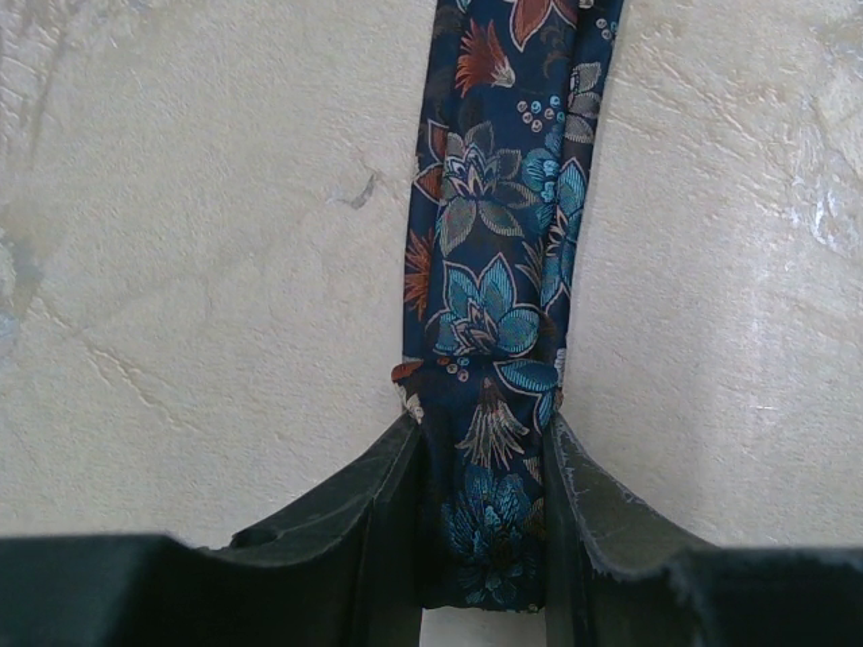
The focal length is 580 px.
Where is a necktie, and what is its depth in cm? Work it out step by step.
Location: (519, 50)
Opposite edges: (405, 288), (570, 309)
Size in the image = sqrt((570 - 405)^2 + (309 - 288)^2) = 166 px
Real size: about 4.4 cm
Depth = focal length * real size / size in the image = 580 * 4.4 / 166 = 15.4 cm
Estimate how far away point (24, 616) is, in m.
0.03
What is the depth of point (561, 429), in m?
0.13
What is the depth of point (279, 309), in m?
0.16
